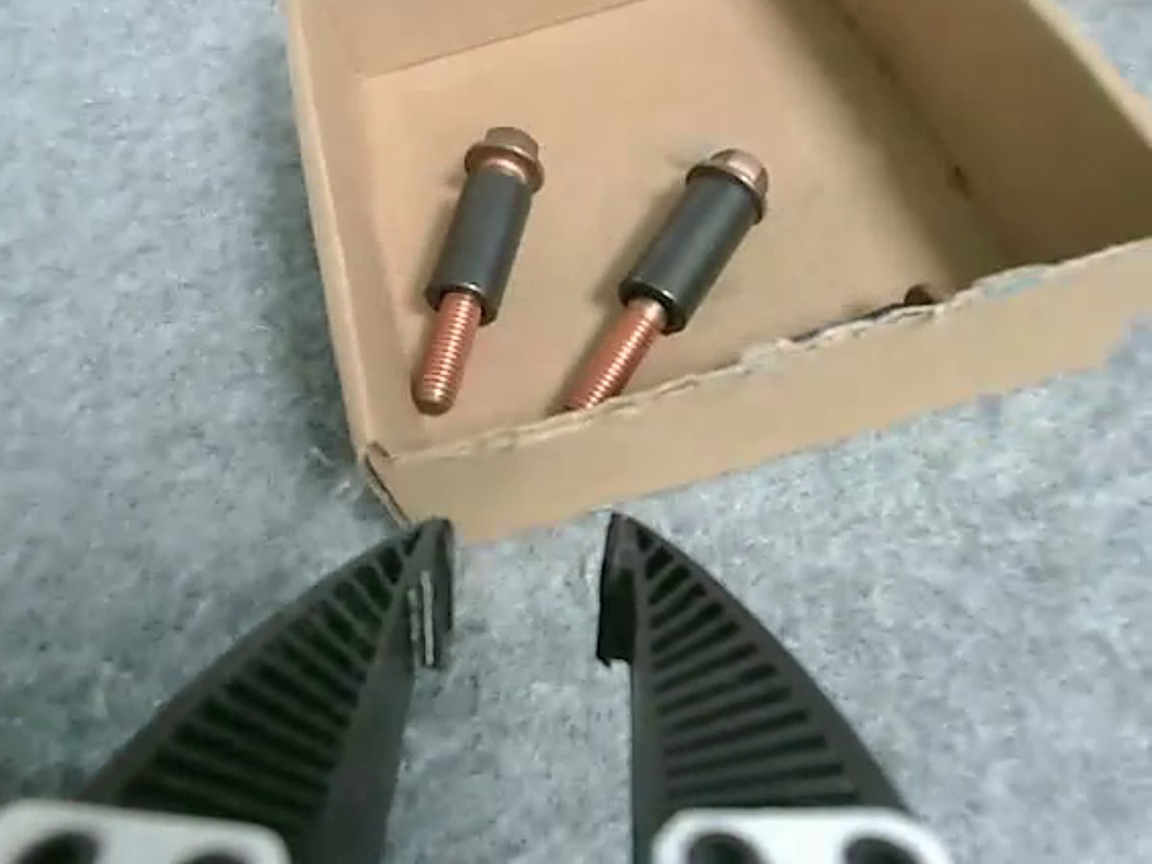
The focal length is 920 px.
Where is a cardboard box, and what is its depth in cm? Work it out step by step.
Position in the image: (702, 424)
Edges: (318, 253), (1091, 47)
Apparent size = sqrt((1091 - 318)**2 + (253 - 47)**2) = 800 px
Real size ~ 15.2 cm
Depth = focal length * real size / apparent size = 920 * 15.2 / 800 = 17.5 cm
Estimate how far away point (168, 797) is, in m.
0.08
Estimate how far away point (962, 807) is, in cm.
15.8
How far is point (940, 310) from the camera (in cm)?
15.5
